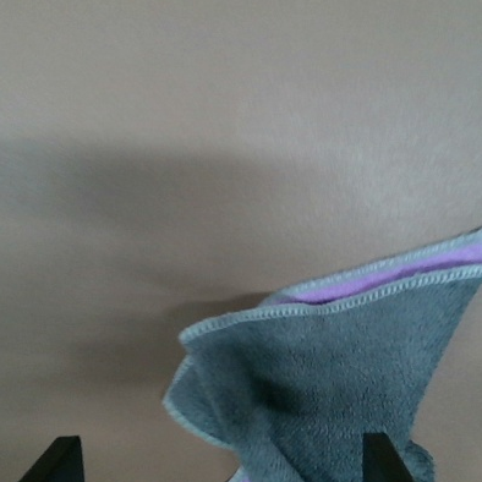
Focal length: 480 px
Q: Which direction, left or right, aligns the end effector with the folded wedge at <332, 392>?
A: right
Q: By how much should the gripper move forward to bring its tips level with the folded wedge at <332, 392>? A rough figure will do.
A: 5 cm
